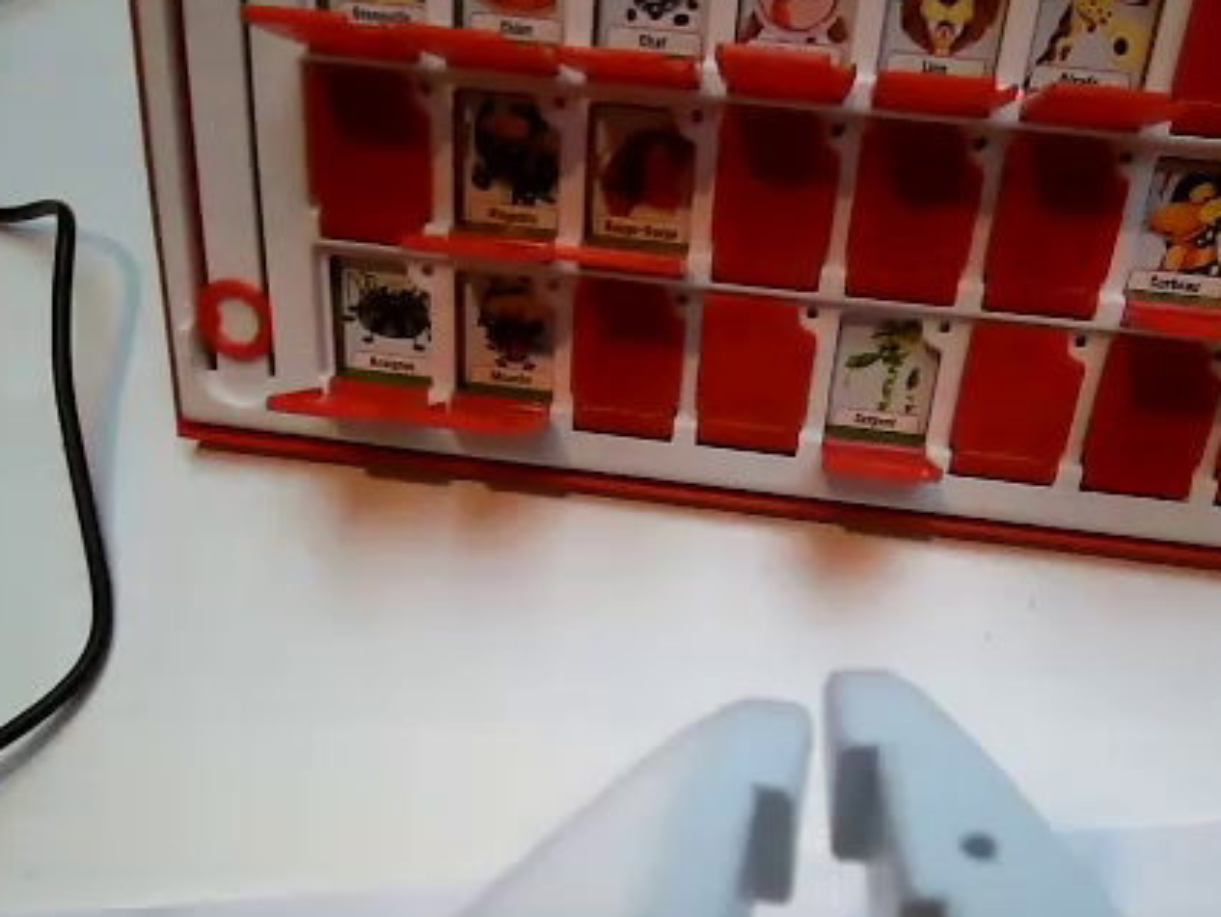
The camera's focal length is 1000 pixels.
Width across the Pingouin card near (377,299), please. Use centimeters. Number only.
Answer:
2.6
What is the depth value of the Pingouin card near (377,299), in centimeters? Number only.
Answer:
25.3
